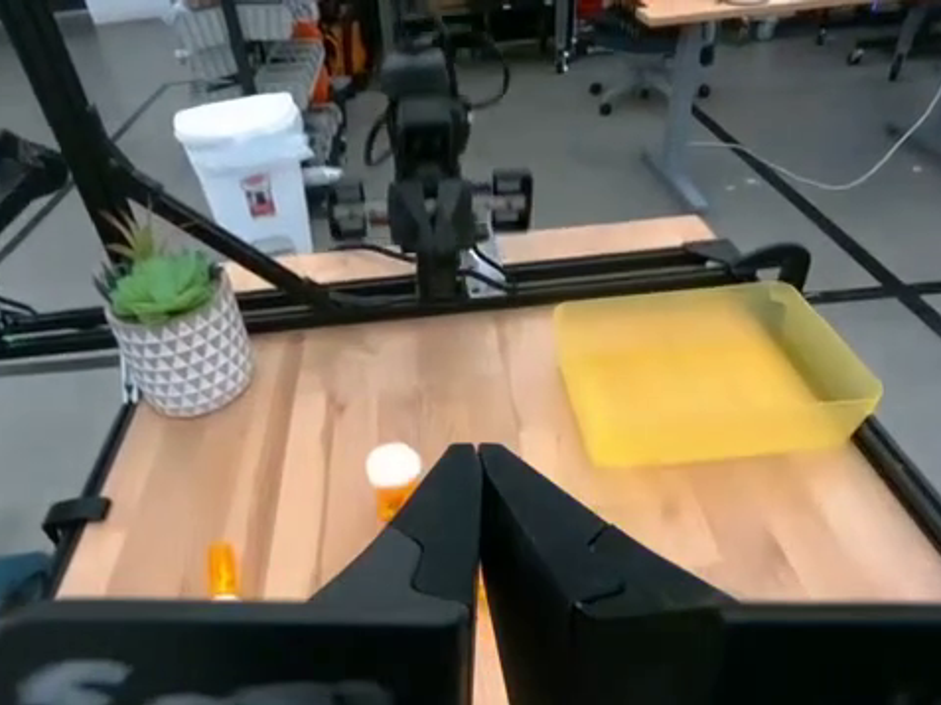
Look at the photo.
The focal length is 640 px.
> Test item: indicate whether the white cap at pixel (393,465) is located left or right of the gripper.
Left.
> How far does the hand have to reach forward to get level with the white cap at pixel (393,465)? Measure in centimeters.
About 37.2 cm.
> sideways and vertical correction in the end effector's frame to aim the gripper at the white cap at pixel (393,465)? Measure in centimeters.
2.5 cm left; 21.4 cm down.
